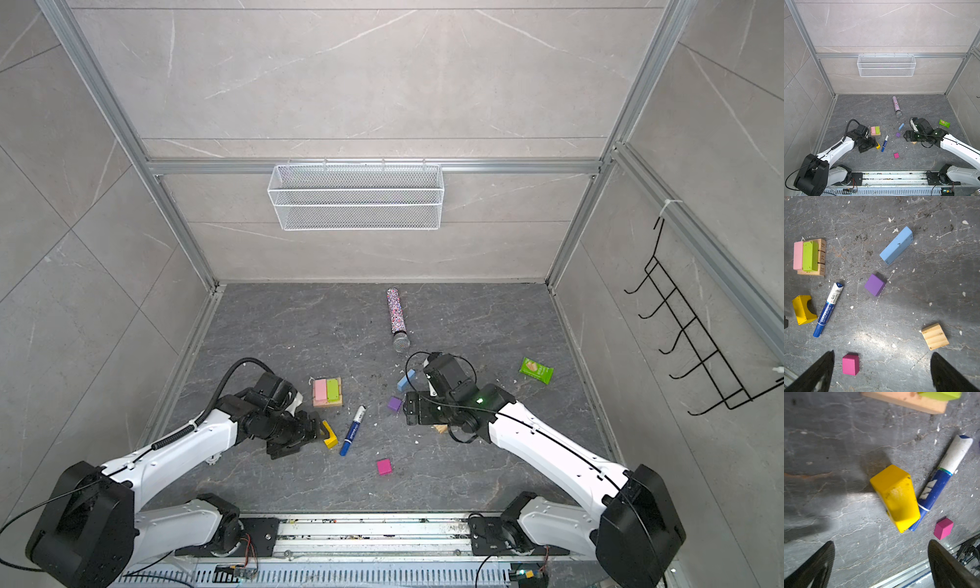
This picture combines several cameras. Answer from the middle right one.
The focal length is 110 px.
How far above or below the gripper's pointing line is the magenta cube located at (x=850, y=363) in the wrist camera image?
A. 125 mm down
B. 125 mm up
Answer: A.
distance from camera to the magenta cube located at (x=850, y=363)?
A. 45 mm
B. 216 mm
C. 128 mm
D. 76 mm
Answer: B.
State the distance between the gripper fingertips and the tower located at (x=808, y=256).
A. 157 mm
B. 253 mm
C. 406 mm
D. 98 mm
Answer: B.
